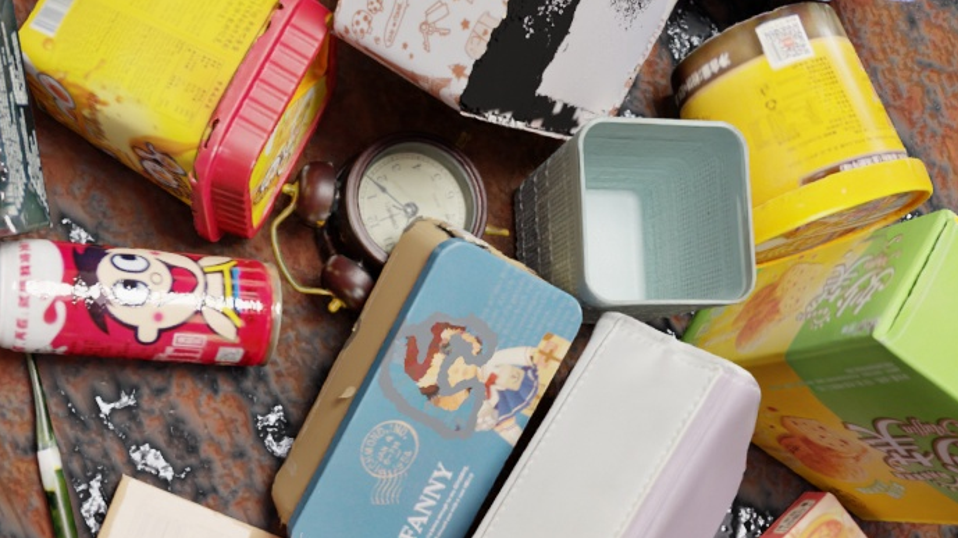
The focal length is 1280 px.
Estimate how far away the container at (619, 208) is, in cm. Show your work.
Edge pixels: (514, 223), (753, 223)
Real span ≈ 12.3 cm
Span in the image = 753 - 514 = 239 px
Distance from the camera = focal length · real span / span in the image = 1280 · 12.3 / 239 = 65.9 cm
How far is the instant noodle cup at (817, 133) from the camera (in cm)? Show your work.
Edge pixels: (742, 21), (854, 232)
Real span ≈ 13.0 cm
Span in the image = √((854 - 742)² + (232 - 21)²) = 239 px
Distance from the camera = focal length · real span / span in the image = 1280 · 13.0 / 239 = 69.6 cm
